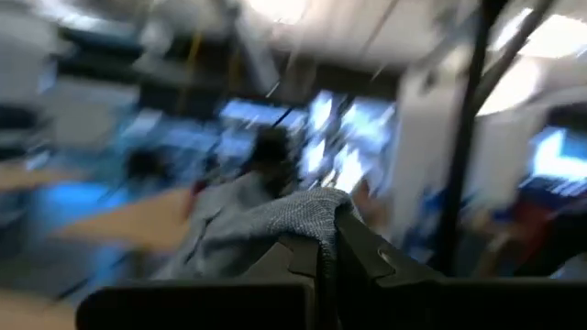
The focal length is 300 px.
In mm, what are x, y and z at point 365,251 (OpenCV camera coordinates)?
(16, 20, 69)

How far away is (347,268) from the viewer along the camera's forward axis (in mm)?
75

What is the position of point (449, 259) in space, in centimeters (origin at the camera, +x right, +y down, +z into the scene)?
(27.6, 16.5, 53.0)

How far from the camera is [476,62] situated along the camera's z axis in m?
0.478

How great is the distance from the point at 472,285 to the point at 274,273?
0.036 metres

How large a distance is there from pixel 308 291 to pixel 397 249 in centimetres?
4.2

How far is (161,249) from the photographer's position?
1597 millimetres

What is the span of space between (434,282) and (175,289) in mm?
32

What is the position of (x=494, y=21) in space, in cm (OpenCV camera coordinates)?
(30.9, -22.8, 45.7)

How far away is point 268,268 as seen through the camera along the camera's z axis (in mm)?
62

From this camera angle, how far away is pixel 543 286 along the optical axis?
35mm

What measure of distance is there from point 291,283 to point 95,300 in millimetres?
24

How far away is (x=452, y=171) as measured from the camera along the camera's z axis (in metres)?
0.499

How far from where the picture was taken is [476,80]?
47.4 cm

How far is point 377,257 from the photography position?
0.067 meters

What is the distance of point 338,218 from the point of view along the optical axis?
91 millimetres

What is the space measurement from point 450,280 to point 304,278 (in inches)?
1.14

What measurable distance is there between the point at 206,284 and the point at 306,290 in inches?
0.47
